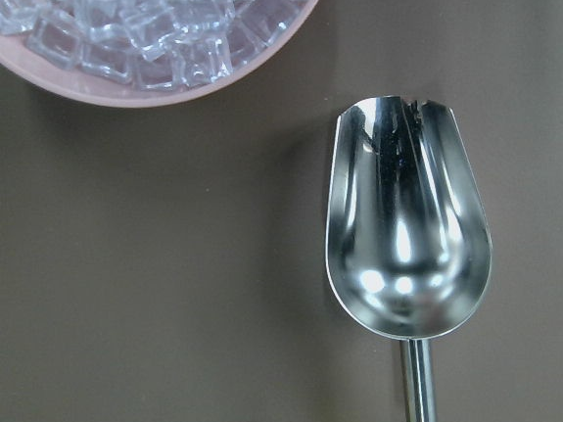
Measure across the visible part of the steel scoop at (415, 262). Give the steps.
Real size ≈ 9.8 cm
Opposite edges: (325, 262), (492, 262)
Apparent size = 492 - 325 = 167 px
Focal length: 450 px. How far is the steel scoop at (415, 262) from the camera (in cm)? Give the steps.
Distance = focal length · real size / apparent size = 450 · 9.8 / 167 = 26.4 cm
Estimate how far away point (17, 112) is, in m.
0.30
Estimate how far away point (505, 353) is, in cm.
31.4
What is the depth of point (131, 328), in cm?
31.8
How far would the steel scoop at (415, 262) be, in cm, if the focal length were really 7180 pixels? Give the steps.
Distance = focal length · real size / apparent size = 7180 · 9.8 / 167 = 421.3 cm
